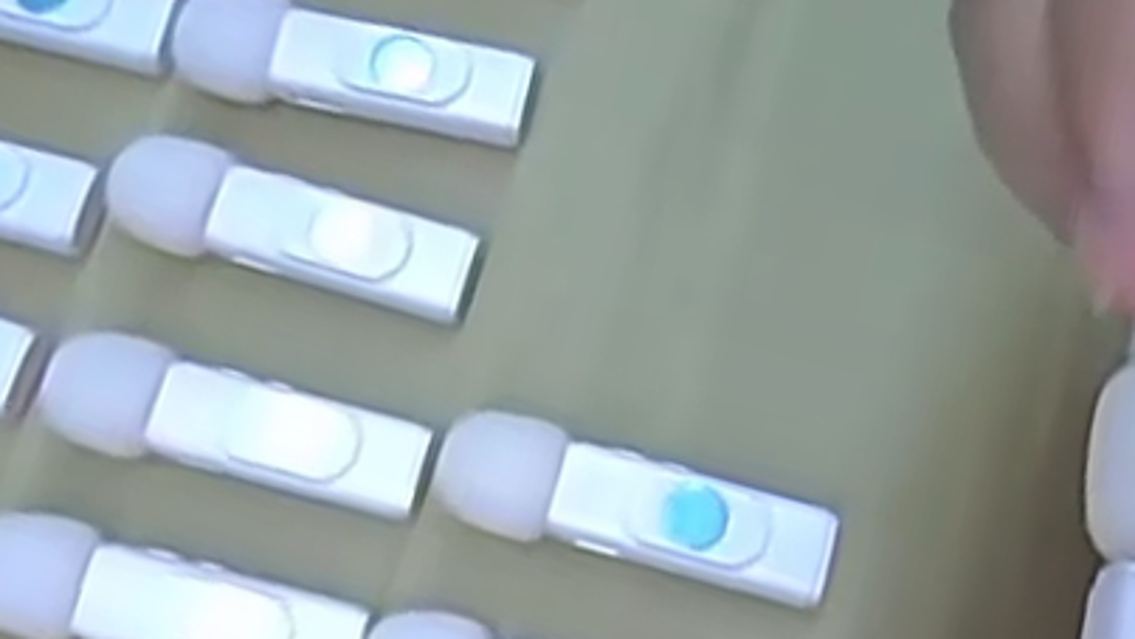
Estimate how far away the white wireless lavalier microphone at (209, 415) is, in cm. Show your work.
Edges: (45, 375), (420, 484)
True size across the view ~ 6.5 cm
Size in pixels = sqrt((420 - 45)**2 + (484 - 375)**2) = 391 px
Focal length ~ 1810 px
Depth = focal length * true size / size in pixels = 1810 * 6.5 / 391 = 30.1 cm
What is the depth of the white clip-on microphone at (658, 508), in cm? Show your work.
Edges: (438, 456), (831, 569)
True size across the view ~ 6.6 cm
Size in pixels = sqrt((831 - 438)**2 + (569 - 456)**2) = 409 px
Depth = focal length * true size / size in pixels = 1810 * 6.6 / 409 = 29.2 cm
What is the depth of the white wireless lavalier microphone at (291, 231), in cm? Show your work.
Edges: (105, 179), (472, 274)
True size across the view ~ 6.5 cm
Size in pixels = sqrt((472 - 105)**2 + (274 - 179)**2) = 379 px
Depth = focal length * true size / size in pixels = 1810 * 6.5 / 379 = 31.0 cm
